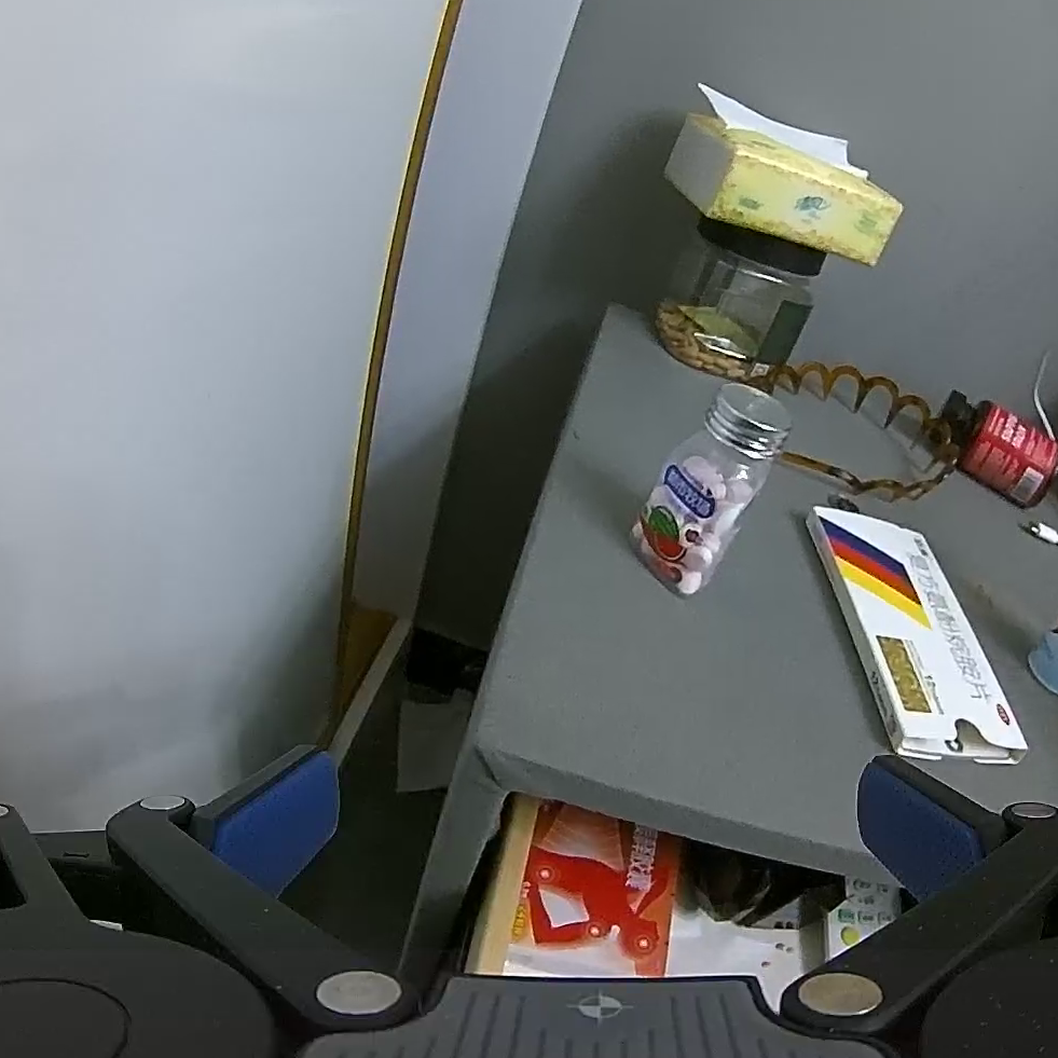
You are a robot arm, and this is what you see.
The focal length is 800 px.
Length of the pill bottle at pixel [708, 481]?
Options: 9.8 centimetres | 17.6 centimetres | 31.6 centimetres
9.8 centimetres
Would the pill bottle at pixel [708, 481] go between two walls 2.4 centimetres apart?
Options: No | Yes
No
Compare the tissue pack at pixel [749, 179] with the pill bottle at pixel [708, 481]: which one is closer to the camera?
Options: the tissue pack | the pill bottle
the pill bottle
